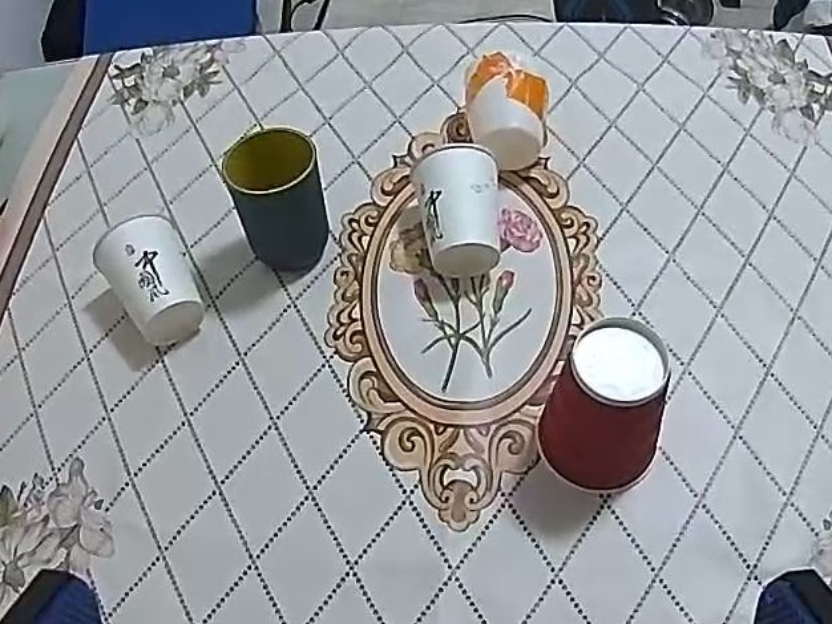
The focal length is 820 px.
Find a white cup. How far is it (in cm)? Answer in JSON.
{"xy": [460, 211], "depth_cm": 59.6}
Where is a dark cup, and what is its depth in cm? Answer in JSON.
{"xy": [277, 197], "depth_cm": 56.1}
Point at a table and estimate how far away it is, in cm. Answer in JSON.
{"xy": [751, 367], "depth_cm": 57.5}
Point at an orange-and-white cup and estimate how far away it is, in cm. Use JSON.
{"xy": [507, 104], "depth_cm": 64.5}
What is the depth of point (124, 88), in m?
0.791
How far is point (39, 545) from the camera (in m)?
0.525
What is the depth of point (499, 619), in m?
0.488
